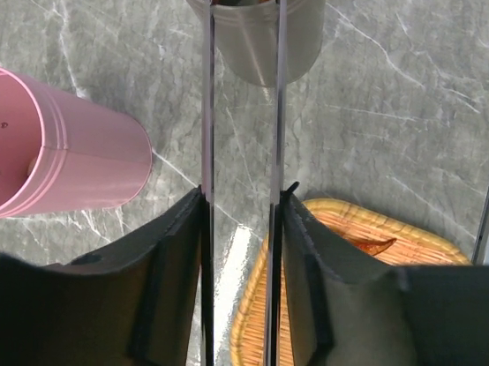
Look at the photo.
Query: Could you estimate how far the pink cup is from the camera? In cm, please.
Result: 22.5 cm
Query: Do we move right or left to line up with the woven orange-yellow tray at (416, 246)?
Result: right
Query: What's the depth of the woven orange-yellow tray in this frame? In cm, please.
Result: 30.6 cm
